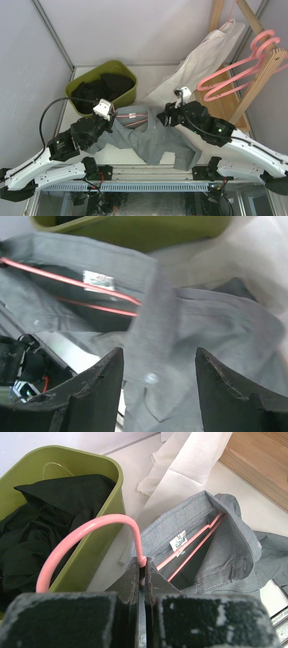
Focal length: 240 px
How far laterally do the gripper fingers have to travel to be aligned with the grey shirt seen at (208, 331)?

right by 0.049 m

Teleop check — nudging the hand 0.03 m forward, would it still be short of the grey shirt seen at (208, 331)? Answer yes or no.

yes

